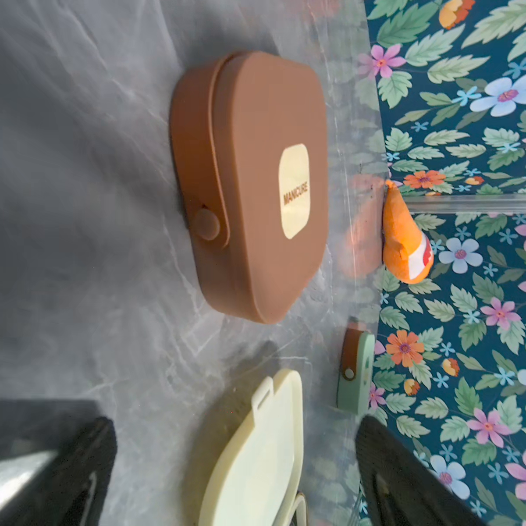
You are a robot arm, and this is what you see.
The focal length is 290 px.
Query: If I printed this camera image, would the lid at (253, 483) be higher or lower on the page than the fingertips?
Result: Lower
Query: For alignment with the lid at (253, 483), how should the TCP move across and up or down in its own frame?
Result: Right 0.3 in, down 3.5 in
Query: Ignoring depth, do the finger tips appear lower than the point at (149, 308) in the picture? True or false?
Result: True
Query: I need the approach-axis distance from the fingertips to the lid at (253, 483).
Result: Approx. 1.3 in
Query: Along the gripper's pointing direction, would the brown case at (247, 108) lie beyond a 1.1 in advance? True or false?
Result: True
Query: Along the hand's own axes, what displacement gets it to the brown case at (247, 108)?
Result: Right 0.1 in, up 3.4 in, forward 2.1 in
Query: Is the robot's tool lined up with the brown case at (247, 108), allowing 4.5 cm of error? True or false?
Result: False
